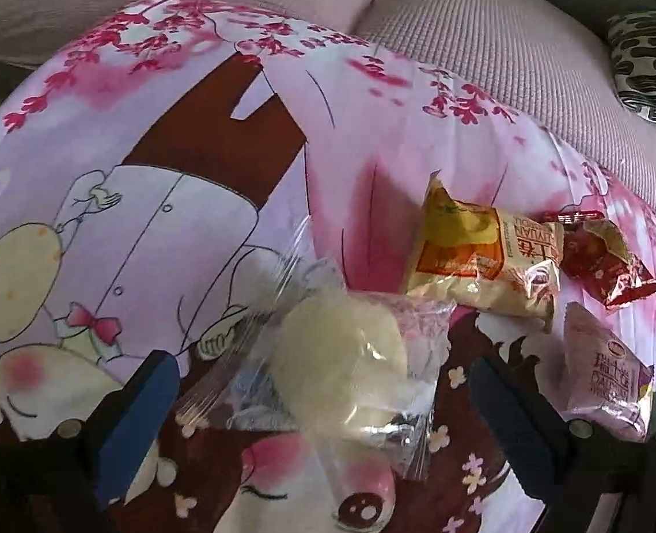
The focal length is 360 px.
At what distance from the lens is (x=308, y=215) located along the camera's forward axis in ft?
0.552

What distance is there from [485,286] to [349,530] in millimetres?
130

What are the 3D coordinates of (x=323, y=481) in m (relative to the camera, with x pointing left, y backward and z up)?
(0.001, -0.133, -0.093)

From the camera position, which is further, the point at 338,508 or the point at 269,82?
the point at 269,82

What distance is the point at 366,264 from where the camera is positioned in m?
0.168

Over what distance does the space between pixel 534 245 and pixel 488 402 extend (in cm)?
10.5

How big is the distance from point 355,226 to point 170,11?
0.255m

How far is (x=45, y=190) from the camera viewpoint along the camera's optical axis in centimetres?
14.1

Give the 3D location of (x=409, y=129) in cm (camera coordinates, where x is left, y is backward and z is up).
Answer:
(-5.3, -21.2, 8.8)

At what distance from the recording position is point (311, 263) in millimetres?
161

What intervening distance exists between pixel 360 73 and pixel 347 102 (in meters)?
0.040

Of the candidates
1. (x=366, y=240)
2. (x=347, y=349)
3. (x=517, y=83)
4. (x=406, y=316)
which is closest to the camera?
(x=347, y=349)

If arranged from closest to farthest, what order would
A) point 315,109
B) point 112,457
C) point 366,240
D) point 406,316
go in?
point 112,457 < point 406,316 < point 366,240 < point 315,109

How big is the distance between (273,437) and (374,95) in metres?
0.213

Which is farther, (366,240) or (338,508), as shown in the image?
(366,240)

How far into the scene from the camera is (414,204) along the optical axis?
0.188 metres

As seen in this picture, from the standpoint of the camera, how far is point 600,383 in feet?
0.442

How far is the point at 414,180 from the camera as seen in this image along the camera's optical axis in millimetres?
196

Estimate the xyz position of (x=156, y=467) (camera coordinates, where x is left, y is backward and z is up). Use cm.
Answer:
(7.2, -12.0, -8.6)

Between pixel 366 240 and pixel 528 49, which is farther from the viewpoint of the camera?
pixel 528 49

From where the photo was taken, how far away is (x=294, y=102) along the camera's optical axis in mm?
197

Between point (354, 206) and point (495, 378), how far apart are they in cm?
11.2

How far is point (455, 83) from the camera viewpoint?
0.252 m
